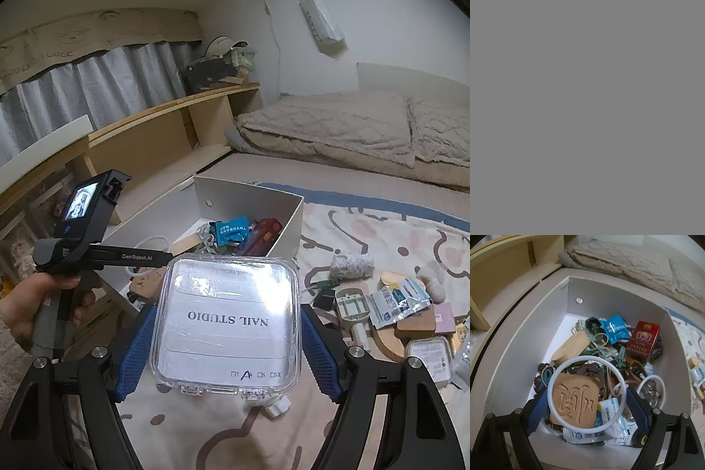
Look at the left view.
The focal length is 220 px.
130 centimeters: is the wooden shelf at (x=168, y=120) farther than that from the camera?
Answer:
No.
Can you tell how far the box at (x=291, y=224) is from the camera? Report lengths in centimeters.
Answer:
About 32.8 centimeters.
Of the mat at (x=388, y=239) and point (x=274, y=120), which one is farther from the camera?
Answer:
Point (x=274, y=120).
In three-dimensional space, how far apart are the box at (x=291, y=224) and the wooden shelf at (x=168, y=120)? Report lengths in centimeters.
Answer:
About 89.9 centimeters.
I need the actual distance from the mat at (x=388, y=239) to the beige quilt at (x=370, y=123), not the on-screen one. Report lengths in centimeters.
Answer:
About 52.6 centimeters.
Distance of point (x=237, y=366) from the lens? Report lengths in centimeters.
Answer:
About 8.9 centimeters.
